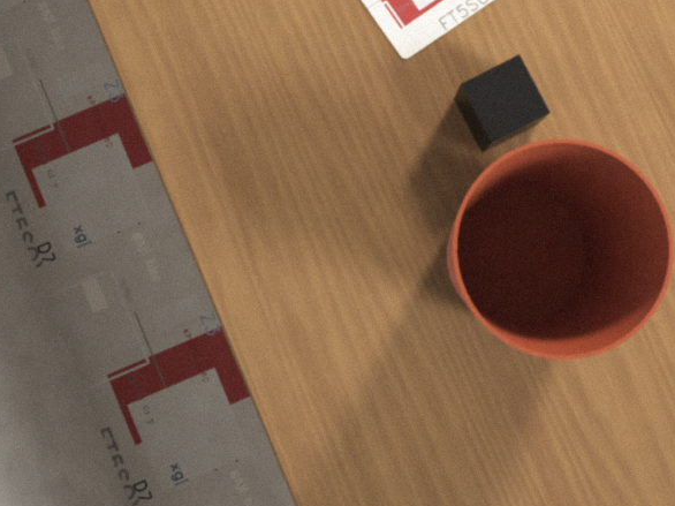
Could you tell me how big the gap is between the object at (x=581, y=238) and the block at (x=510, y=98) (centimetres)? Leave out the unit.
1.9
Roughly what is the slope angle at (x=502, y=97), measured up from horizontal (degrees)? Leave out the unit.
0
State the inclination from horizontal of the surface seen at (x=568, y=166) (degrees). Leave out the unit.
86
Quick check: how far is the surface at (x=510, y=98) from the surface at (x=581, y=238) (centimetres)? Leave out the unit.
9.0
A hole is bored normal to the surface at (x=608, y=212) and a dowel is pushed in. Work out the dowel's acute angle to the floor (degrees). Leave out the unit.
4
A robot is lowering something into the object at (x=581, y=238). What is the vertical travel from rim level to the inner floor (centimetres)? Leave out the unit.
10.6
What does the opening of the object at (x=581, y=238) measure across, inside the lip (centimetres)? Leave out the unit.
9.0
